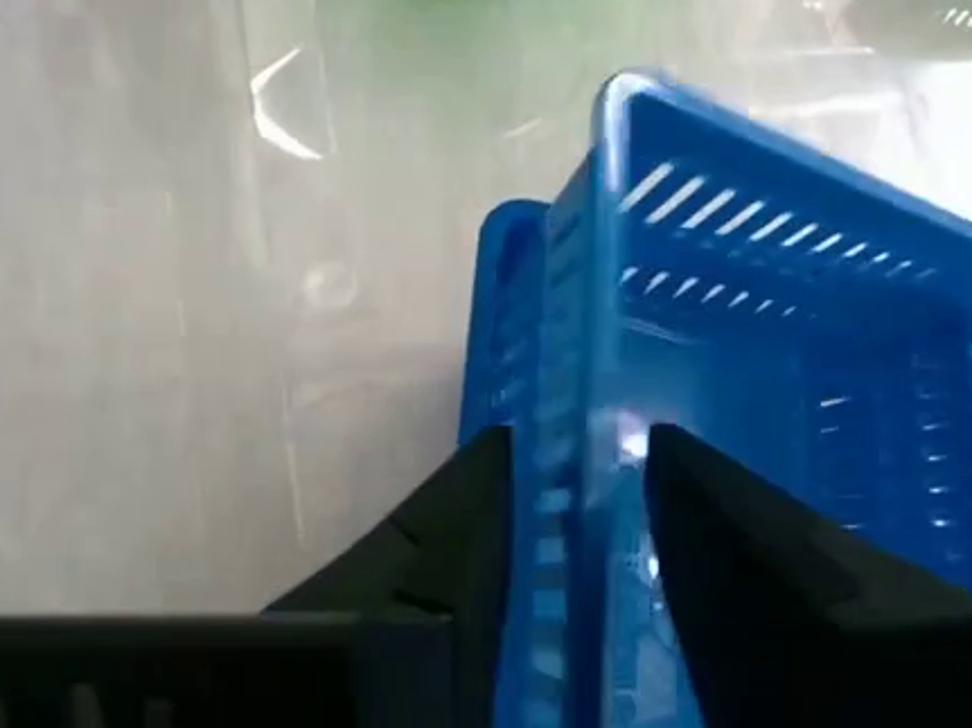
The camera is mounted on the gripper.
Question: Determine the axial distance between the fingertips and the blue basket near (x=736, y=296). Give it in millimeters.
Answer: 71 millimeters.

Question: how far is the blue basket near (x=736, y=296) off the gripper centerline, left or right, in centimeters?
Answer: 3.7 centimeters to the right.

